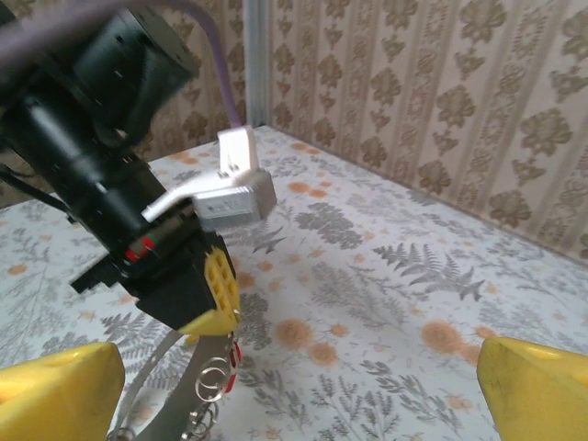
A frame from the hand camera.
The camera is separated from the spot at (178, 305) by 0.243 m.
The camera is separated from the spot at (298, 243) by 0.542 m.
The camera is separated from the spot at (160, 83) by 0.205 m.
